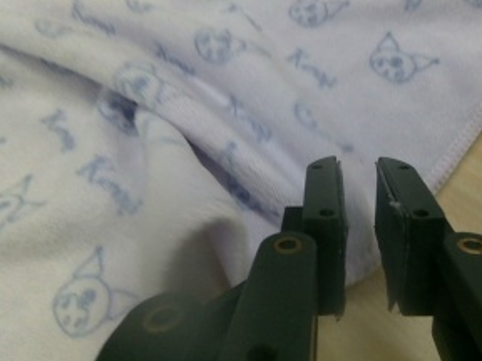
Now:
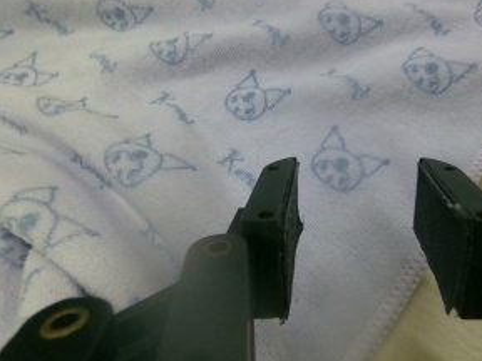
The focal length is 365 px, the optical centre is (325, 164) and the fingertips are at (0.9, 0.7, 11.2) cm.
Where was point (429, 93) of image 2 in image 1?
[474, 6]
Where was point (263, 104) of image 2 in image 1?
[324, 13]
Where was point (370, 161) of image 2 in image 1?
[422, 59]
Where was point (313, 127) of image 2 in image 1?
[370, 32]
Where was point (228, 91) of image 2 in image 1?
[290, 3]
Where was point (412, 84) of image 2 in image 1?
out of view
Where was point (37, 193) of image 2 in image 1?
[142, 64]
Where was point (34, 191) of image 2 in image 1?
[139, 62]
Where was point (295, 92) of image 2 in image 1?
[353, 4]
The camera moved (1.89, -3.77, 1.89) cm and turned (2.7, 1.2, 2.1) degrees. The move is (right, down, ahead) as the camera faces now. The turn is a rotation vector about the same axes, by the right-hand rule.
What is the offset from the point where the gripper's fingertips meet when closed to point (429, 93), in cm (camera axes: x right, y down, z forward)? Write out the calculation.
Same point in image 1: (474, 6)
Lens distortion: small
Without the rotation = (474, 6) rotated by (-2.7, -1.2, -2.1) degrees = (457, 22)
Shift in y = 22 - 93 = -71 px
Pixels from centre = 22 - 164 = -142 px
Depth = (focal length × move down - pixels from centre × move ahead) / shift = (365 × (-3.77) - (-142) × 1.89) / (-71) = (-1376.05 - (-268.38)) / (-71) = -1107.67 / (-71) = 15.6 cm
Right of the camera = (x - centre x) × depth / focal length = (429 - 325) × 15.6 / 365 = 4.4 cm
Down from the camera = (y - centre y) × depth / focal length = (93 - 164) × 15.6 / 365 = -3.0 cm
From the fingertips = (right, down, depth) - fingertips = (4.4, -3.0, 15.6) - (0.9, 0.7, 11.2) = (3.5, -3.7, 4.4) cm
Between the fingers? no
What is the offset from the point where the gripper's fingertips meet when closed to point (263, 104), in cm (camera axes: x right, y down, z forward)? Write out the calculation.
Same point in image 1: (324, 13)
Lens distortion: small
Without the rotation = (324, 13) rotated by (-2.7, -1.2, -2.1) degrees = (311, 33)
Shift in y = 33 - 104 = -71 px
Pixels from centre = 33 - 164 = -131 px
Depth = (focal length × move down - pixels from centre × move ahead) / shift = (365 × (-3.77) - (-131) × 1.89) / (-71) = (-1376.05 - (-247.59)) / (-71) = -1128.46 / (-71) = 15.9 cm
Right of the camera = (x - centre x) × depth / focal length = (263 - 325) × 15.9 / 365 = -2.7 cm
Down from the camera = (y - centre y) × depth / focal length = (104 - 164) × 15.9 / 365 = -2.6 cm
From the fingertips = (right, down, depth) - fingertips = (-2.7, -2.6, 15.9) - (0.9, 0.7, 11.2) = (-3.6, -3.3, 4.7) cm
Between the fingers? no
